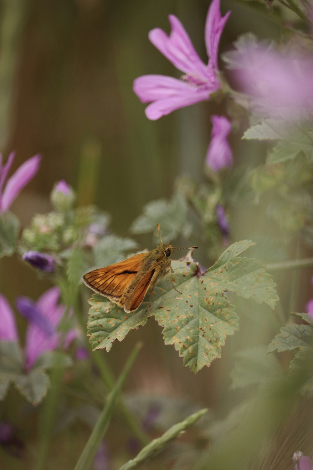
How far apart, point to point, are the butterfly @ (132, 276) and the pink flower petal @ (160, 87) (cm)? 5.2
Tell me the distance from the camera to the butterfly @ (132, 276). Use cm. 16.4
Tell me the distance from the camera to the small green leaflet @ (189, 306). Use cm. 14.9
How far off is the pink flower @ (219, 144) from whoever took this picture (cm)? 20.1
